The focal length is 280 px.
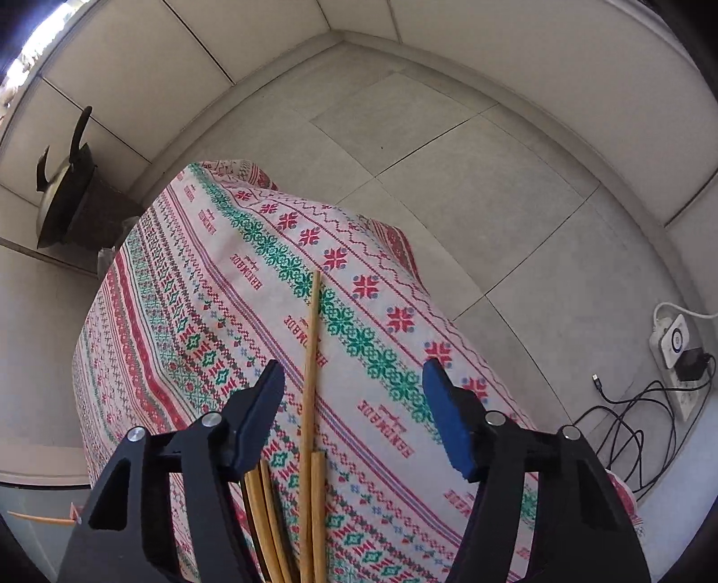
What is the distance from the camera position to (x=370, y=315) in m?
0.16

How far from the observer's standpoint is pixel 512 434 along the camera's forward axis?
2.57 inches

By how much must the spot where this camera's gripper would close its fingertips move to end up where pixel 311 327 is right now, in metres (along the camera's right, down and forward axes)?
(-0.027, -0.018, 0.034)

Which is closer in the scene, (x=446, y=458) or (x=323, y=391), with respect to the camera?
(x=446, y=458)

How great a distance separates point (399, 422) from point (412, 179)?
451 millimetres

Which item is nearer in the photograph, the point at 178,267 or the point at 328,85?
the point at 178,267

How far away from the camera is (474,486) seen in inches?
4.38

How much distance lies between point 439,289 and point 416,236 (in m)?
0.10

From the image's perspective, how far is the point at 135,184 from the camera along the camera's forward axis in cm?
72.0

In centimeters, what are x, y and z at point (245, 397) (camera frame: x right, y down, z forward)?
(-3.7, 3.4, 8.5)

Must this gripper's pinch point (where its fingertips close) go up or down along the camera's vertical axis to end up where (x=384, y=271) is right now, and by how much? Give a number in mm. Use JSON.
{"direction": "up", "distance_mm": 51}

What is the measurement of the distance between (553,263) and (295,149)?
601mm

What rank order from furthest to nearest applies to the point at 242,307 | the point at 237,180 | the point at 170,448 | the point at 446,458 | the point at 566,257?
the point at 566,257 → the point at 237,180 → the point at 242,307 → the point at 446,458 → the point at 170,448

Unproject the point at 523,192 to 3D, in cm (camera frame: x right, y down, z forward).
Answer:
(30.2, -18.7, 40.3)

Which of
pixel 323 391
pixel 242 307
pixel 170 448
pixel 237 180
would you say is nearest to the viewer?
pixel 170 448

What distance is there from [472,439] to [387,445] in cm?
8.0

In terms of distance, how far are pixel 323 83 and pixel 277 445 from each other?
2.940 feet

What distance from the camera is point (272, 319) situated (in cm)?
17.6

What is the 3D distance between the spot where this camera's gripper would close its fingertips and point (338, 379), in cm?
2.8

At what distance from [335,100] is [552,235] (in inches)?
24.34

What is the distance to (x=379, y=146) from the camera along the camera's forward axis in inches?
20.38

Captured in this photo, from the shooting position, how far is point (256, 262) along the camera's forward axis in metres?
0.19

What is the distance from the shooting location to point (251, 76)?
68.0 cm

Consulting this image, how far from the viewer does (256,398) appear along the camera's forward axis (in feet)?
0.28

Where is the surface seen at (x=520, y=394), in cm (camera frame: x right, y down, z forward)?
(24.3, 14.3, 33.4)

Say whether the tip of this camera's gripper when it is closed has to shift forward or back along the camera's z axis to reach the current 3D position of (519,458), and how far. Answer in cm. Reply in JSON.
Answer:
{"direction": "back", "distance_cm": 7.4}

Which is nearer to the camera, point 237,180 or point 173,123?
point 237,180
